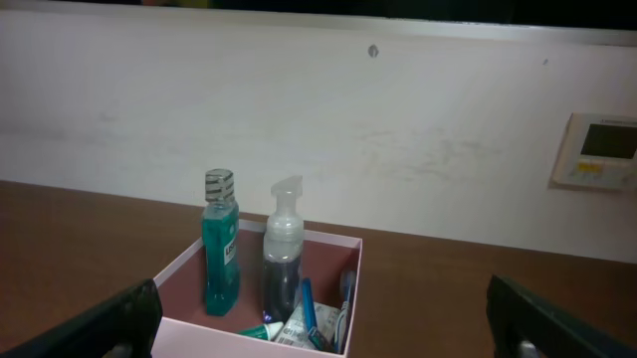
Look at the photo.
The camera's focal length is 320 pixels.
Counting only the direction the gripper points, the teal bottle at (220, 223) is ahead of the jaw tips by 9 inches.
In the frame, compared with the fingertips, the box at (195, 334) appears lower.
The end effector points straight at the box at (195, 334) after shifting 4 inches left and 6 inches down.
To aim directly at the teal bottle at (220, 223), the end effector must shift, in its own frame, down.
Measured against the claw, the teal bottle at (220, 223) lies left.
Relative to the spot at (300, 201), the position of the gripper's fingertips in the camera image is lower.
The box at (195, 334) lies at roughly 10 inches from the camera.
